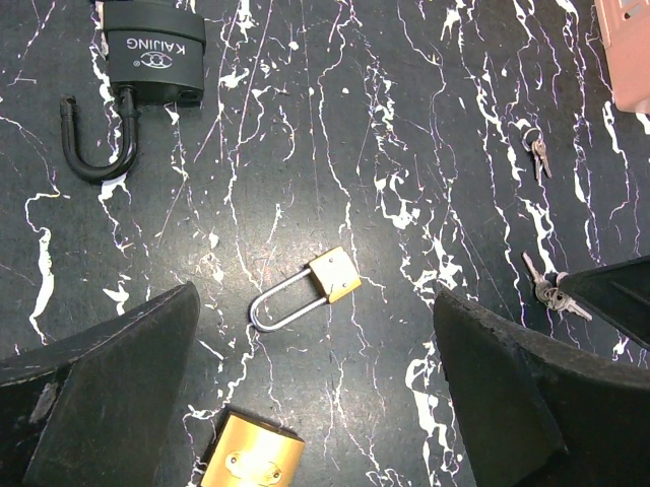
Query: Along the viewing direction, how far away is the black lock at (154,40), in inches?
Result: 9.0 inches.
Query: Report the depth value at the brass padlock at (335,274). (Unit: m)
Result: 0.253 metres.
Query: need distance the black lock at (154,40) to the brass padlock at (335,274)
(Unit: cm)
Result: 17.5 centimetres.
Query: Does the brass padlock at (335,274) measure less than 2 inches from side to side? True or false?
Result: True.
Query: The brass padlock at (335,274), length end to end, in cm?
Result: 7.4 centimetres.
